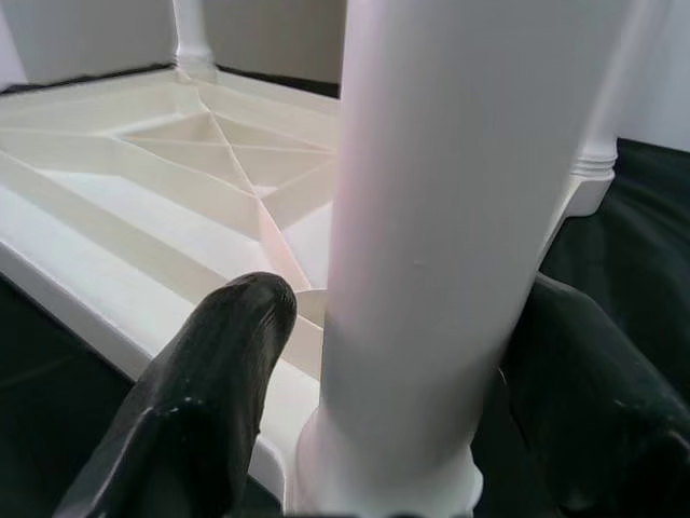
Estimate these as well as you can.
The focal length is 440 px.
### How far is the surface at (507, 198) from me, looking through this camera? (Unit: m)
Approx. 0.061 m.

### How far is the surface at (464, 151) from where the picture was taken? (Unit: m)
Approx. 0.058 m.

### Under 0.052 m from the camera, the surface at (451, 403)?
No.

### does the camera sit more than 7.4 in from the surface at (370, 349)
No.

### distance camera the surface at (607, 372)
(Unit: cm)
Approx. 6.1 cm.

